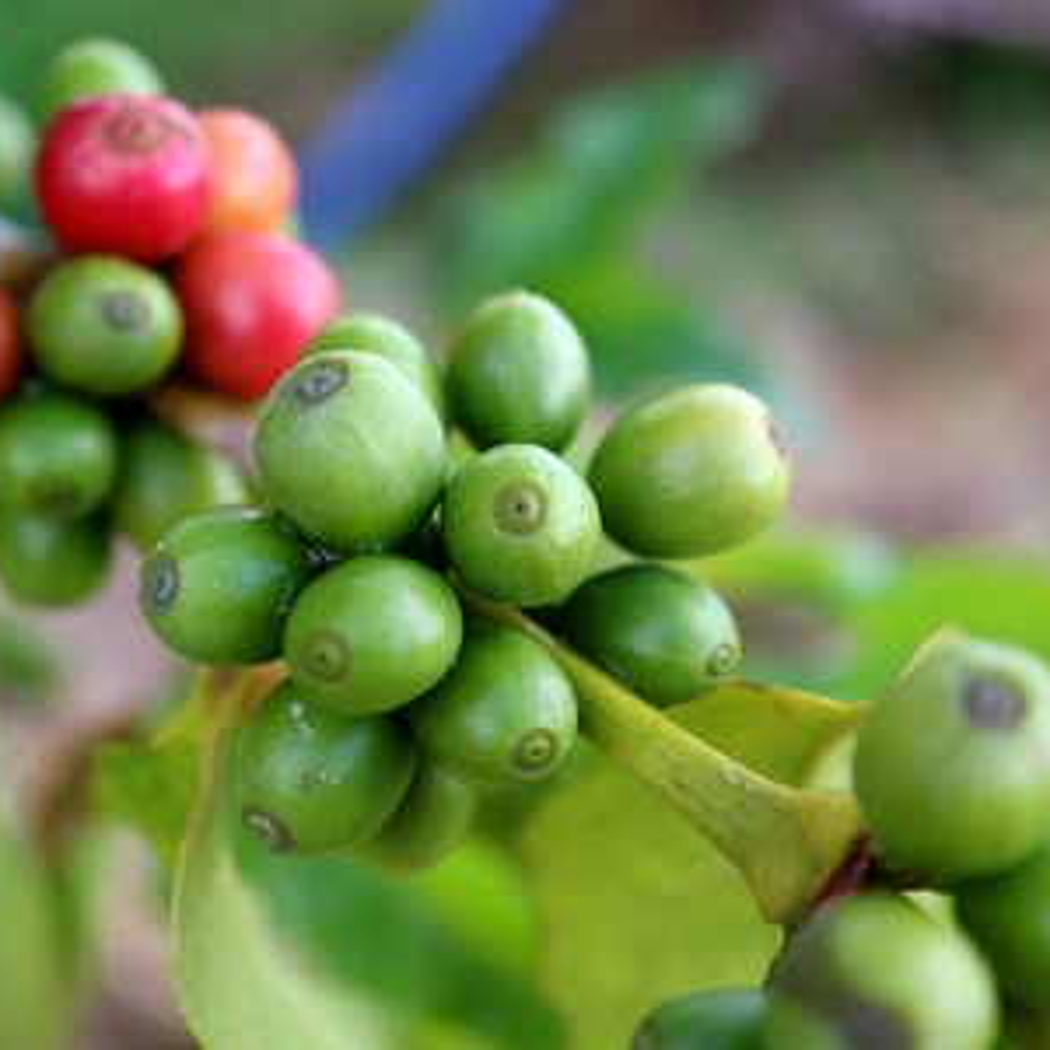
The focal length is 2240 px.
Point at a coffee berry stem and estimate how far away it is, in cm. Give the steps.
Position in the image: (708, 785)
Opposite edges: (456, 586), (827, 880)
Size in the image = sqrt((827 - 456)^2 + (880 - 586)^2) = 473 px
Real size: about 3.1 cm
Depth = focal length * real size / size in the image = 2240 * 3.1 / 473 = 14.7 cm
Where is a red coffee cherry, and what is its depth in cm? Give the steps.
Position in the image: (124, 176)
Opposite edges: (36, 169), (211, 183)
Size in the image = sqrt((211 - 36)^2 + (183 - 169)^2) = 176 px
Real size: about 1.4 cm
Depth = focal length * real size / size in the image = 2240 * 1.4 / 176 = 17.8 cm
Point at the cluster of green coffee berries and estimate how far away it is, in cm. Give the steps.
Position in the image: (442, 537)
Opposite edges: (239, 747), (736, 390)
Size in the image = sqrt((736 - 239)^2 + (747 - 390)^2) = 612 px
Real size: about 4.2 cm
Depth = focal length * real size / size in the image = 2240 * 4.2 / 612 = 15.4 cm
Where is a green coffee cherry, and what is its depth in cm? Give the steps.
Position in the image: (967, 761)
Opposite edges: (908, 866), (1027, 652)
Size in the image = sqrt((1027 - 908)^2 + (866 - 652)^2) = 245 px
Real size: about 1.5 cm
Depth = focal length * real size / size in the image = 2240 * 1.5 / 245 = 13.7 cm
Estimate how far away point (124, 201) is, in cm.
18.2
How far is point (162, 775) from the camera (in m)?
0.186
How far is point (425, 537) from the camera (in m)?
0.159
